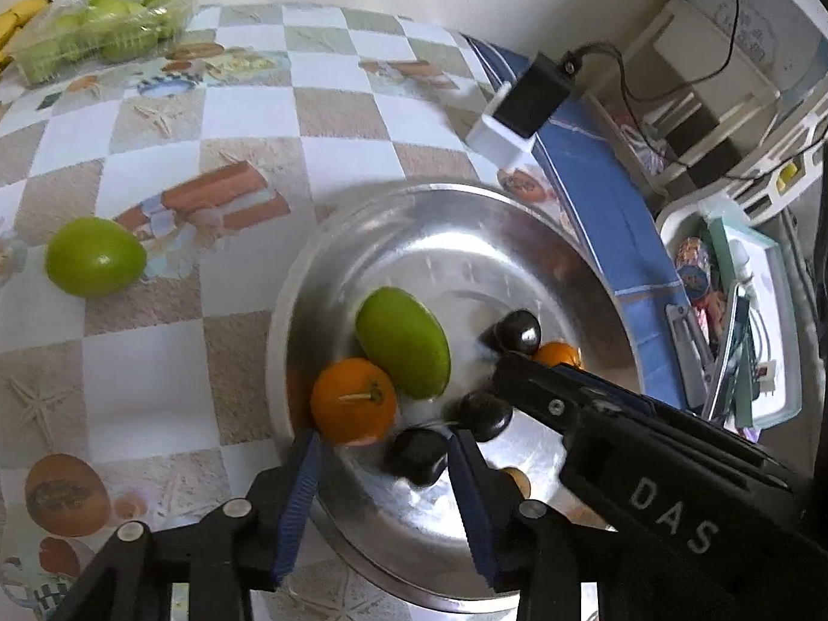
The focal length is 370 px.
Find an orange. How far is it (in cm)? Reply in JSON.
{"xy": [351, 396], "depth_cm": 14.3}
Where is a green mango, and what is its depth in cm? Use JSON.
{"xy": [398, 333], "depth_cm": 15.9}
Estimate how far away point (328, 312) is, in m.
0.174
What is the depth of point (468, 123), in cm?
27.9
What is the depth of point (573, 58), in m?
0.179
